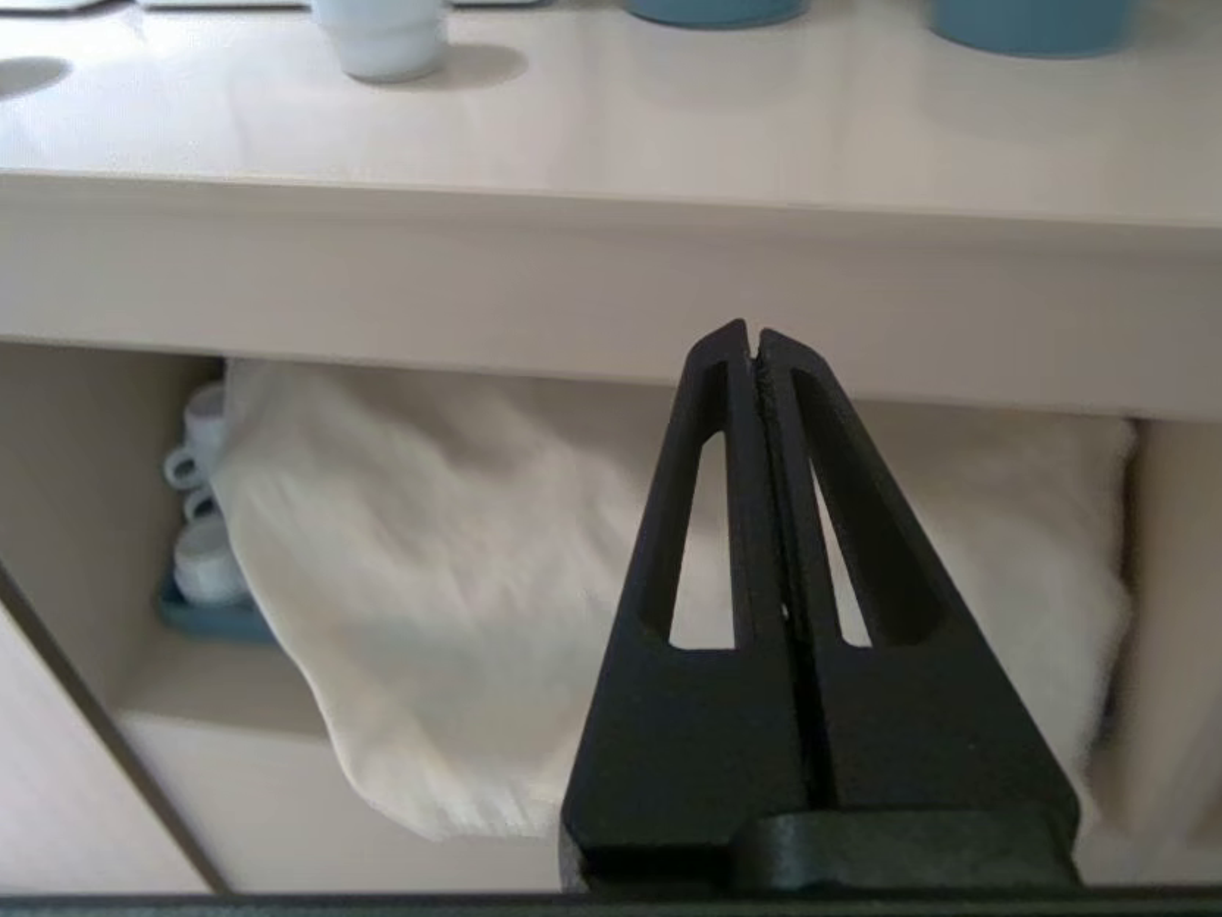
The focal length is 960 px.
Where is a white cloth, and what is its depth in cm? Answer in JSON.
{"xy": [431, 493], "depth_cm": 76.1}
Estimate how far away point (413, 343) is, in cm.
49.3
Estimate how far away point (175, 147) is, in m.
0.48
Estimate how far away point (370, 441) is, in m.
0.78
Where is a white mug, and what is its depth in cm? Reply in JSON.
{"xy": [190, 463], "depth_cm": 86.7}
